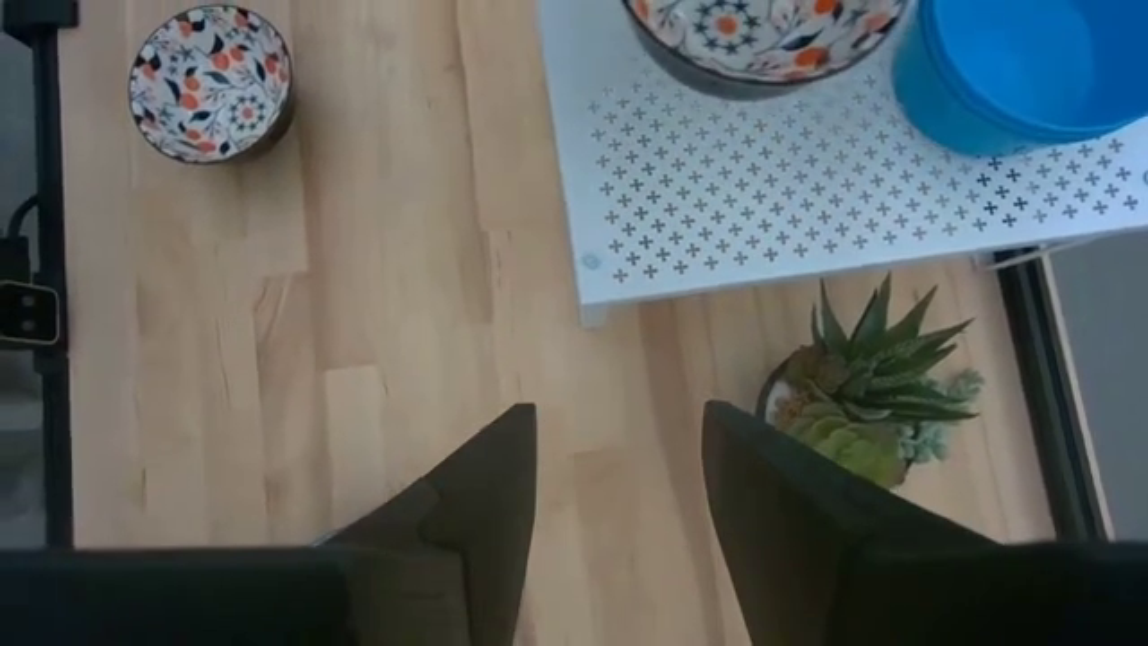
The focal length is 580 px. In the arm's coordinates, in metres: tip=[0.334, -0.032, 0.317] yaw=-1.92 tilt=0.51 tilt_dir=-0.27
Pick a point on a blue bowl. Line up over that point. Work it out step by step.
Blue bowl: pixel (1017, 78)
Where the gripper would land: (603, 416)
Offset right in the image ~ 0.218 m
Offset up in the image ~ 0.178 m
Image right, in the arm's axes = (cos(yaw), sin(yaw)) = (cos(-1.92), sin(-1.92)) = (-0.342, -0.940)
Image up, in the arm's axes = (-sin(yaw), cos(yaw)) = (0.940, -0.342)
Move = offset right * image right + offset up * image up = 0.218 * (-0.342, -0.940) + 0.178 * (0.940, -0.342) = (0.093, -0.266) m
Goal = tip + move = (0.334, -0.032) + (0.093, -0.266) = (0.427, -0.298) m
Length of the move = sqrt(0.093**2 + (-0.266)**2) = 0.282 m
Lined up before moving (within 0.02 m)? 0.282 >= 0.02, so no
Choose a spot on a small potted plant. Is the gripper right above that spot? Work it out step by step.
Small potted plant: pixel (851, 395)
Where the gripper would land: (603, 416)
Offset right in the image ~ 0.145 m
Offset up in the image ~ 0.013 m
Image right, in the arm's axes = (cos(yaw), sin(yaw)) = (cos(-1.92), sin(-1.92)) = (-0.342, -0.940)
Image up, in the arm's axes = (-sin(yaw), cos(yaw)) = (0.940, -0.342)
Move = offset right * image right + offset up * image up = 0.145 * (-0.342, -0.940) + 0.013 * (0.940, -0.342) = (-0.037, -0.141) m
Goal = tip + move = (0.334, -0.032) + (-0.037, -0.141) = (0.297, -0.173) m
Length of the move = sqrt((-0.037)**2 + (-0.141)**2) = 0.146 m
Lined up (within 0.02 m)? 0.146 >= 0.02, so no
